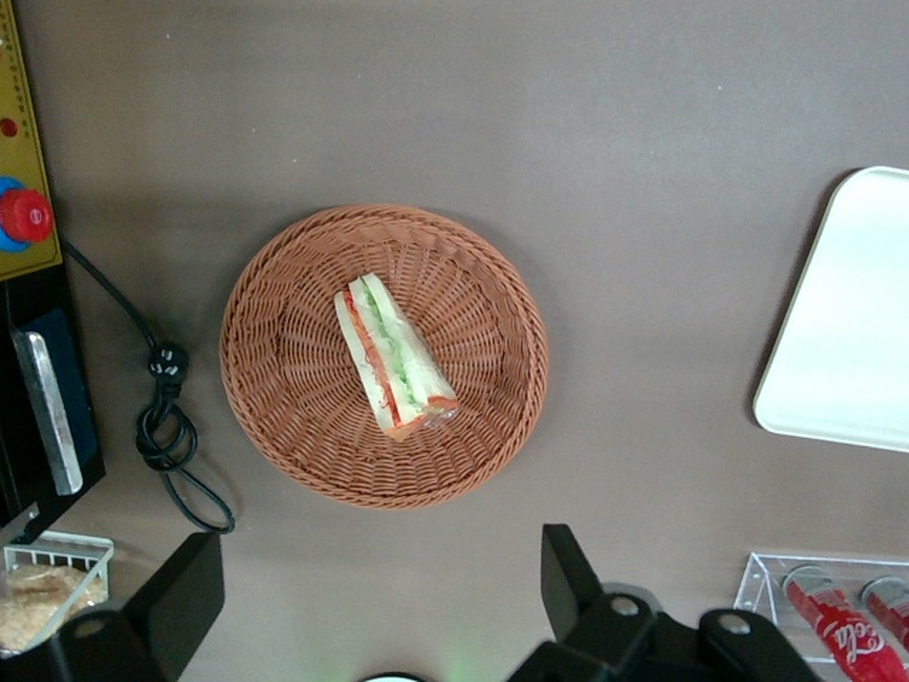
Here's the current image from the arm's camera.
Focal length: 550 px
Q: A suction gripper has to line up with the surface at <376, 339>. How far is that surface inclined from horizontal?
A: ~53°
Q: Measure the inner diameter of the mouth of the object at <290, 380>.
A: ~0.272 m
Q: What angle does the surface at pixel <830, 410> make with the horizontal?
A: ~1°
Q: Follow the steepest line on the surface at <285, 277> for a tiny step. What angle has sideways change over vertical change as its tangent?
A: ~28°
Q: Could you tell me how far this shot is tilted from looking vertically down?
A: ~19°
